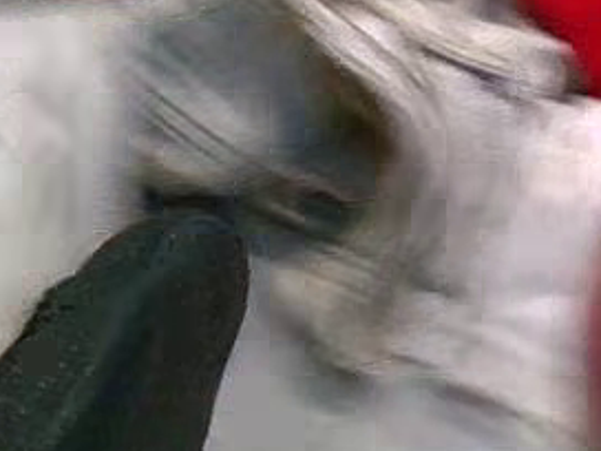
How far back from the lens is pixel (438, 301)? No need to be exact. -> around 34 cm
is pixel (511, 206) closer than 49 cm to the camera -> yes
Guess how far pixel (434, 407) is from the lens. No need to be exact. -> around 35 cm
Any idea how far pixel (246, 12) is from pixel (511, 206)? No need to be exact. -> around 12 cm
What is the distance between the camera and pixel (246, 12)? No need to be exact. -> around 34 cm
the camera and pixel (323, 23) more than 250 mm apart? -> yes
